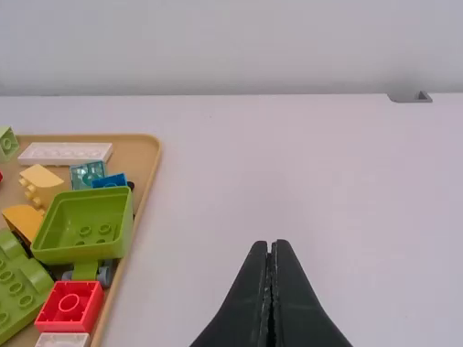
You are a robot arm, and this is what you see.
How much approach distance remains between the fingertips and the tan tray at (141, 147)? Give it in mm. Use a full sentence.
The remaining forward travel before the fingers are even with the tan tray at (141, 147) is 316 millimeters.

What left-right shift would put the TCP in line with the tan tray at (141, 147)? Give it in mm. Use a full sentence.
In the left-right direction, the tan tray at (141, 147) is displaced from the claw by 155 millimeters left.

